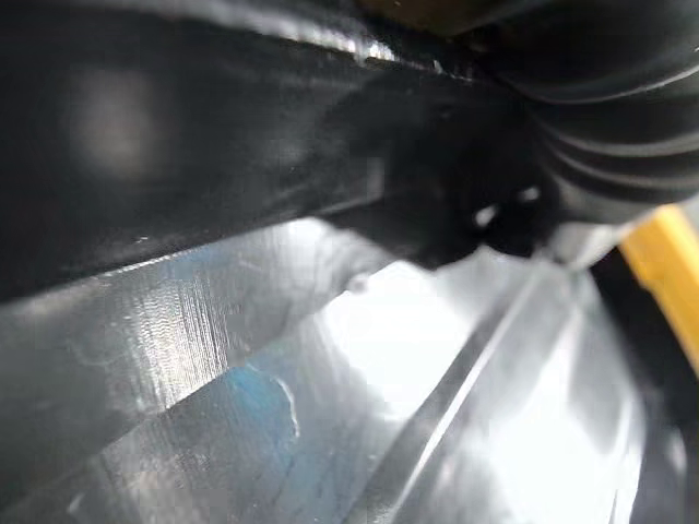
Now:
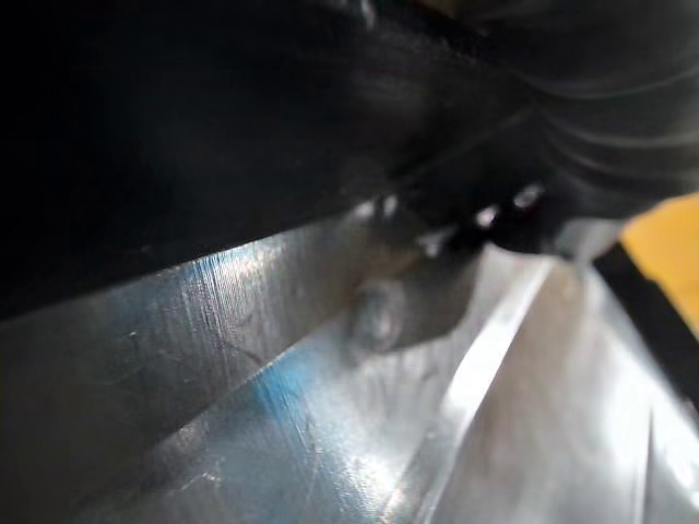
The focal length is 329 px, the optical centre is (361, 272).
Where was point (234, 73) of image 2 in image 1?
on the gripper
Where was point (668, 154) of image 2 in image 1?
on the gripper
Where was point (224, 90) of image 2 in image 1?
on the gripper
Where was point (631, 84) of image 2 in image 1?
on the gripper
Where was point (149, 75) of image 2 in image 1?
on the gripper
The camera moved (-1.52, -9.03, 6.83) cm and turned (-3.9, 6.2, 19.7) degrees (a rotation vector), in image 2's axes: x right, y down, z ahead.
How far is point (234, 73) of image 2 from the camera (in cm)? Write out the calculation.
Match in image 1: it moves with the camera, so can't triangulate
Estimated depth ≈ 4.1 cm
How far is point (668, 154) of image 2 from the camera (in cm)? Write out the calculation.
Match in image 1: it moves with the camera, so can't triangulate
Estimated depth ≈ 6.1 cm
